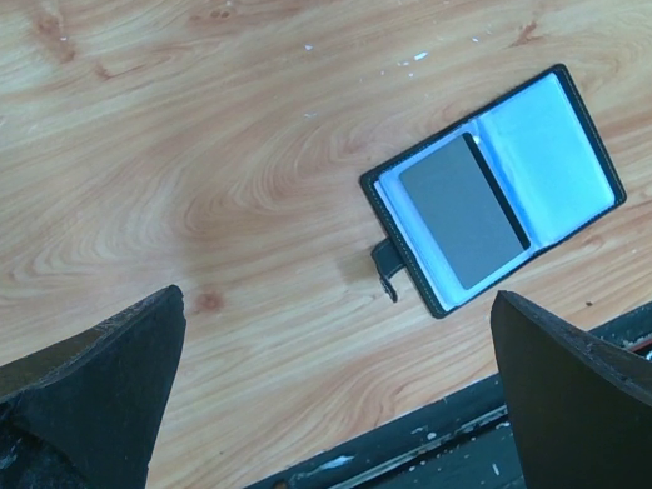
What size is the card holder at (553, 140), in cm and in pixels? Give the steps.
Real size ≈ 17.1 cm
Edge pixels: (375, 262), (598, 135)
Size in pixels = √((598 - 375)² + (262 - 135)²) = 257 px
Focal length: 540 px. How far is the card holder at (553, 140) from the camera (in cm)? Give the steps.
Depth = focal length · real size / size in pixels = 540 · 17.1 / 257 = 35.9 cm
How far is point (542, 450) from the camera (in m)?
0.114
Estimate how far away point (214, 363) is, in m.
0.321
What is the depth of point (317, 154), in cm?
32.5
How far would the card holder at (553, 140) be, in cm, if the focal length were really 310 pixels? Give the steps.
Depth = focal length · real size / size in pixels = 310 · 17.1 / 257 = 20.6 cm
